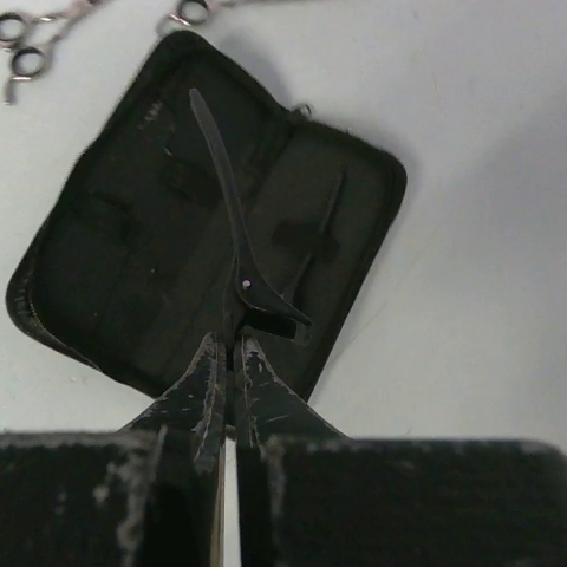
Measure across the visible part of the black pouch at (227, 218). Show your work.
True size ≈ 21.1 cm
Edges: (132, 386), (289, 110)
Apparent size = √((289 − 132)² + (386 − 110)²) = 318 px
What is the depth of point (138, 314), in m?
0.316
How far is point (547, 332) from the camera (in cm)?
34.9
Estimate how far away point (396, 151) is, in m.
0.363
